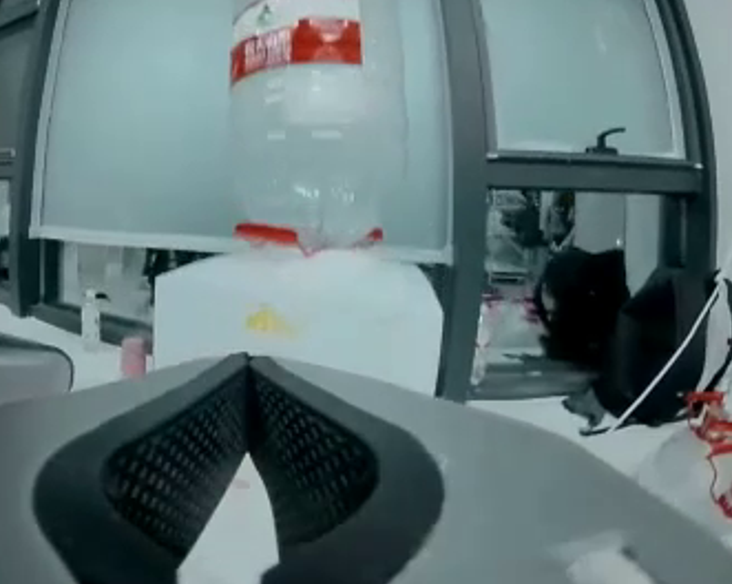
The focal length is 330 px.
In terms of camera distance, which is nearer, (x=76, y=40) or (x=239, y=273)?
(x=239, y=273)

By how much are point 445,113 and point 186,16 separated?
95.3 cm

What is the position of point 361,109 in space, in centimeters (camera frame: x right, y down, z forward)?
(0.4, -18.7, 32.1)

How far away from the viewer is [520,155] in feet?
2.943

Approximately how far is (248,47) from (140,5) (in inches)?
44.25

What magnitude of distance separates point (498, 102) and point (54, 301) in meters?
1.842

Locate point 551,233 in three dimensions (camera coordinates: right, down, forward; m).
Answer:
(0.576, -0.151, 1.036)

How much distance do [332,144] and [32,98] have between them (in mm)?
1437

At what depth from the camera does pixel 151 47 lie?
79.4 centimetres

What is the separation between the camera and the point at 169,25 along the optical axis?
0.779 metres

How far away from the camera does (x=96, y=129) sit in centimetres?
85.5

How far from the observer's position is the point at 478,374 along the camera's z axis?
1054 millimetres

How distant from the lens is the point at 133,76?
0.816 m

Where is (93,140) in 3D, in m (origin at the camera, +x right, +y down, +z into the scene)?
(-0.986, -0.522, 0.865)

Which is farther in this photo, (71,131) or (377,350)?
(71,131)

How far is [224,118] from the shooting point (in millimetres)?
888

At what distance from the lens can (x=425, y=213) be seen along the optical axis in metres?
0.981

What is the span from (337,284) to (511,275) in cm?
87.9

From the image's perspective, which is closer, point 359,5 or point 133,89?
point 359,5

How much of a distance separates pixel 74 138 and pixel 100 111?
0.169m

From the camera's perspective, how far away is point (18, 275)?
88.1cm
